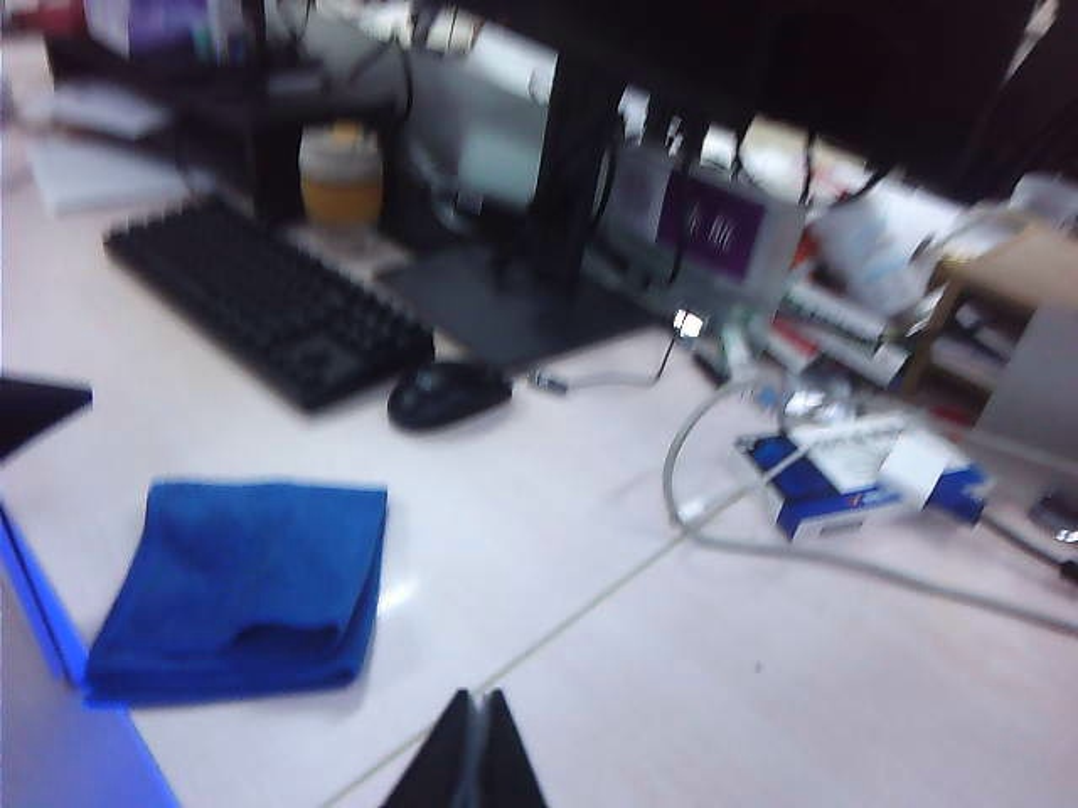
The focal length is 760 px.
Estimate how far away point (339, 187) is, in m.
0.792
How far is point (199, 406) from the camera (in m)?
0.620
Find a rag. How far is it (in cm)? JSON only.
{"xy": [246, 583], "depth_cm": 45.1}
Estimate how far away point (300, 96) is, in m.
0.904
